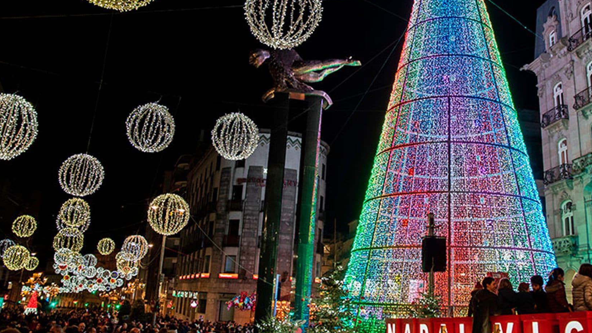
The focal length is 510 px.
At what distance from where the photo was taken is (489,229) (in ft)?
46.7

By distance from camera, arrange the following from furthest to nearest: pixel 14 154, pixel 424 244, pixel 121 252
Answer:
pixel 121 252 → pixel 14 154 → pixel 424 244

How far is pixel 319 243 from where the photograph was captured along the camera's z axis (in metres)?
43.3

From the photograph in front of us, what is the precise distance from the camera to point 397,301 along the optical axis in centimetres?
1354

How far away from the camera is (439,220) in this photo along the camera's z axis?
16.6m

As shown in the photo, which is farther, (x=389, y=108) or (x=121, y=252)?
(x=121, y=252)

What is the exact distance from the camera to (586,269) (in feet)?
21.4

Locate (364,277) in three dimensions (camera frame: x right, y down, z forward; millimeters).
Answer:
(1831, 2980, 13765)

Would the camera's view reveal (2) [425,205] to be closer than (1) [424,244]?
No

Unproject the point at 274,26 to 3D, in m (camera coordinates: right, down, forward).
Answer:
(-0.44, -2.83, 10.35)

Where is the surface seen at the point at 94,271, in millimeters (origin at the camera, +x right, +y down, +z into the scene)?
(-20084, 10457, 52005)

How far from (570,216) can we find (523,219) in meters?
12.5

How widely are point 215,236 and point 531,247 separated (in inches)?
1234

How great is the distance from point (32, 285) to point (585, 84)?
6615 cm

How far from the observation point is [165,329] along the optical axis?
10976 millimetres

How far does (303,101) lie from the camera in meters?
16.9

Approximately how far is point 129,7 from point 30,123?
277 inches

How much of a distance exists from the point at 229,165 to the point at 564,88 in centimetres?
2621

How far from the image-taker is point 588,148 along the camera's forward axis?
2276 centimetres

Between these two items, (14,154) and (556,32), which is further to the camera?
(556,32)

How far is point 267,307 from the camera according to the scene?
15.0 metres

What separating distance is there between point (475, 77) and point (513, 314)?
9230mm

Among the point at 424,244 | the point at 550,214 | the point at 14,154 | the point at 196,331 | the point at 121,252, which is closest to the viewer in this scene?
the point at 196,331
